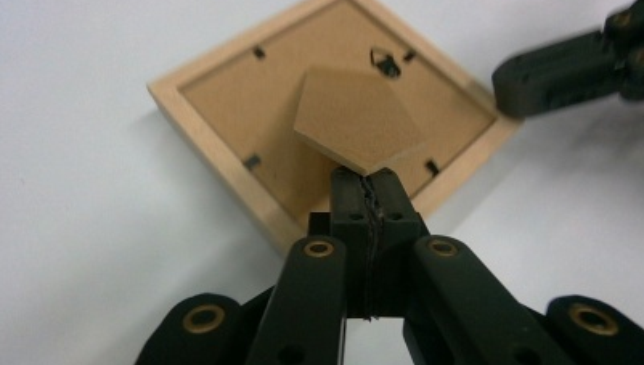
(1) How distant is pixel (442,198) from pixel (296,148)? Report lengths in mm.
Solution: Close to 63 mm.
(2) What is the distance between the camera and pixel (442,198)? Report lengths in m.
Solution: About 0.139 m from the camera.
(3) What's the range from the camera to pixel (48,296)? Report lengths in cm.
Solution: Around 14.2 cm.
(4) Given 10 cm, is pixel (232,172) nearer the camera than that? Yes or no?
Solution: No
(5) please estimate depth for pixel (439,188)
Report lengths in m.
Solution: It's about 0.141 m away.
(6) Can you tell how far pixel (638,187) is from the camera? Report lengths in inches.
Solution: I'd say 7.2 in.
